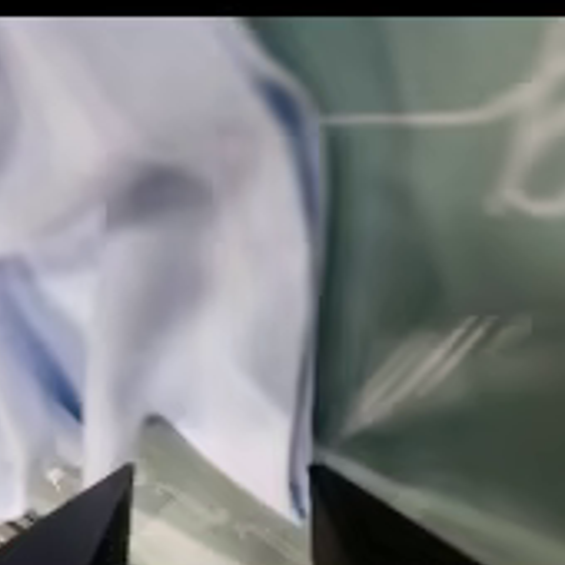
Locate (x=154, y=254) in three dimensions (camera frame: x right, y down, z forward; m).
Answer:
(-0.026, -0.006, 0.157)

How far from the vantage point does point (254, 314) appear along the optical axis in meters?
0.152

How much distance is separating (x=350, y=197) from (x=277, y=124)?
0.017m

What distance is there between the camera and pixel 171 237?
0.504 ft

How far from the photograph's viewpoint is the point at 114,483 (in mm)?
171

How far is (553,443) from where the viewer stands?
13.0 centimetres

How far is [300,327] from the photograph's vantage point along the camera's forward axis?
5.77 inches

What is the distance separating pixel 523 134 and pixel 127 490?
0.384ft

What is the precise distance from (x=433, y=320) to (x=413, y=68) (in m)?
0.042

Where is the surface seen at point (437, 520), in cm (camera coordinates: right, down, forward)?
(3.2, 4.9, 15.6)

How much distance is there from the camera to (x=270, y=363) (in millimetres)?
157

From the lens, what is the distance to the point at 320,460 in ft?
0.551

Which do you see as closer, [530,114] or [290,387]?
[530,114]

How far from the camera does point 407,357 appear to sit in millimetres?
136

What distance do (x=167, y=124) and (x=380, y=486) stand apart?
0.086 meters

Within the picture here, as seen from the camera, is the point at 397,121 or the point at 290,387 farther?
the point at 290,387

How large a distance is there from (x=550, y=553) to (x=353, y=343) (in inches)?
2.13

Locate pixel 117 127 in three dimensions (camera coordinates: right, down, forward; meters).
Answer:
(-0.032, -0.030, 0.146)

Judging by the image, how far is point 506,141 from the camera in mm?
106

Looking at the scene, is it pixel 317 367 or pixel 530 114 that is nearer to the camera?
pixel 530 114

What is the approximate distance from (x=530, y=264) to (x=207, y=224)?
61 millimetres
